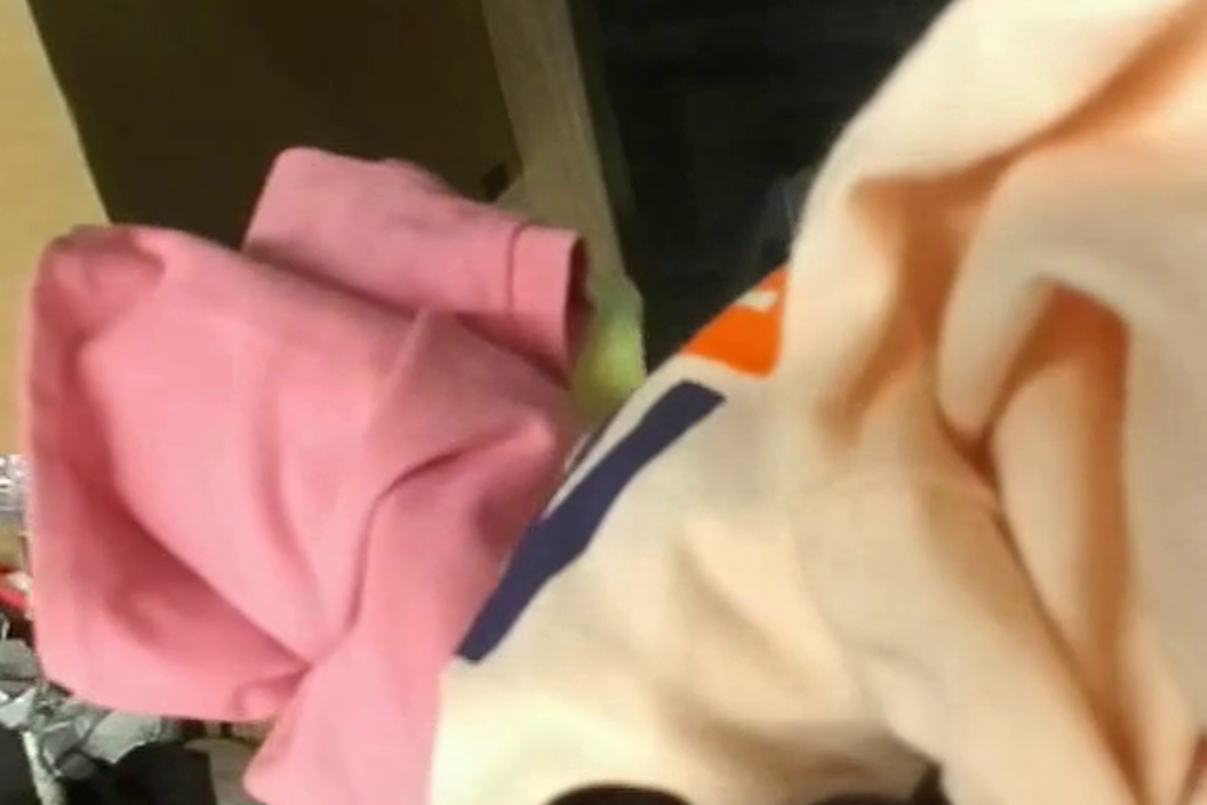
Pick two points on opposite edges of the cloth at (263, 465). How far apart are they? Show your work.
Actual size ~ 12.4 cm
Edge pixels: (169, 714), (378, 163)
Size in the image = sqrt((378 - 169)**2 + (714 - 163)**2) = 589 px
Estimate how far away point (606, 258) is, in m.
0.701
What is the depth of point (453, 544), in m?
0.271
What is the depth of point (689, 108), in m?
1.409
